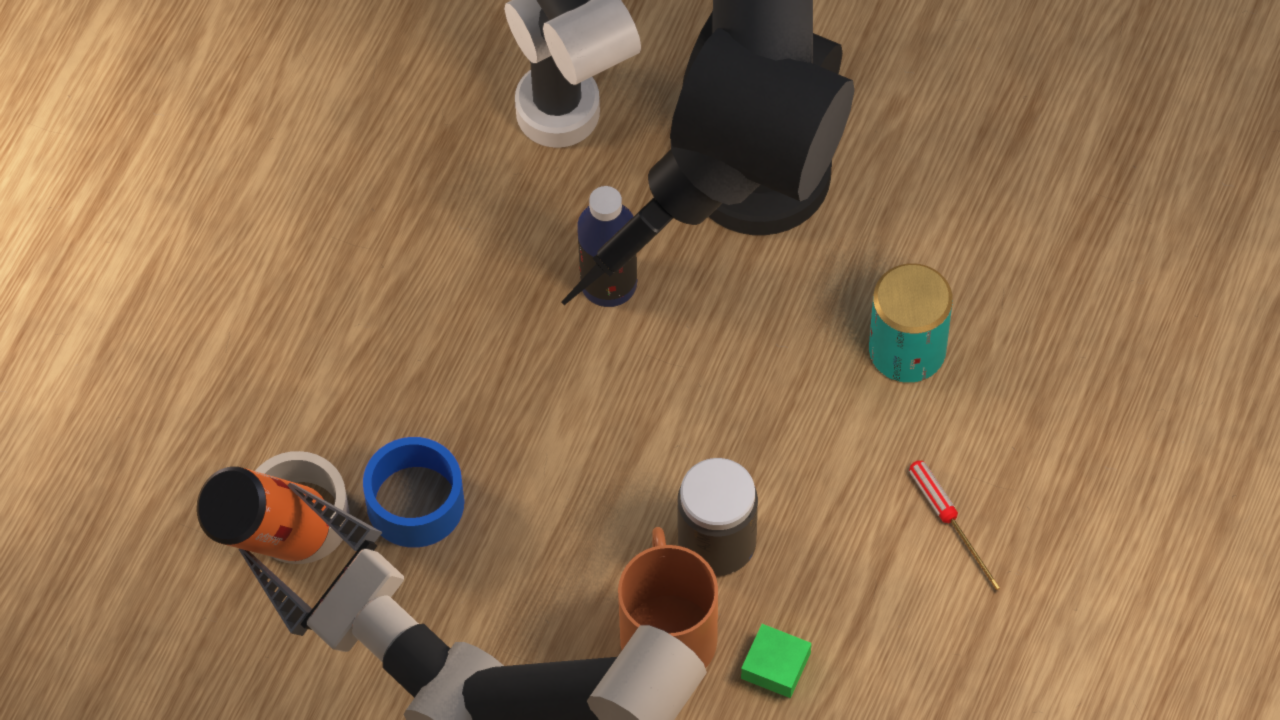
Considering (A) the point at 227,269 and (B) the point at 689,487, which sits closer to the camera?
(B) the point at 689,487

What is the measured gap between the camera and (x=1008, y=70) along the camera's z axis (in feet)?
12.45

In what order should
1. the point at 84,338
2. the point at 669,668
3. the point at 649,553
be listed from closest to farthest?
the point at 669,668
the point at 649,553
the point at 84,338

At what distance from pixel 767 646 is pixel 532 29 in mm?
621

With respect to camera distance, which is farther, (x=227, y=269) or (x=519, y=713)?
(x=227, y=269)

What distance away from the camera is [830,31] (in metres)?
3.82

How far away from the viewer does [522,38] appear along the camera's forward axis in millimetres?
3620

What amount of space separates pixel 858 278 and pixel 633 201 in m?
0.23

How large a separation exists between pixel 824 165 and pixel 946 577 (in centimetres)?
55.0

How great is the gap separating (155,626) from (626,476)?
1.513 feet

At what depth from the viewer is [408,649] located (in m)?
3.13

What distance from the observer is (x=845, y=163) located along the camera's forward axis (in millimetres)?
3749

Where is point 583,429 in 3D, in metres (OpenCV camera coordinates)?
(-0.054, 0.066, 3.618)

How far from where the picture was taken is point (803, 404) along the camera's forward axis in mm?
3627

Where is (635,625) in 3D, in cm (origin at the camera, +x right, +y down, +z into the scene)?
(-0.4, 23.7, 340.4)

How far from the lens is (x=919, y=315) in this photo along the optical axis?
11.630ft

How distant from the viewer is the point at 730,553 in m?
3.50
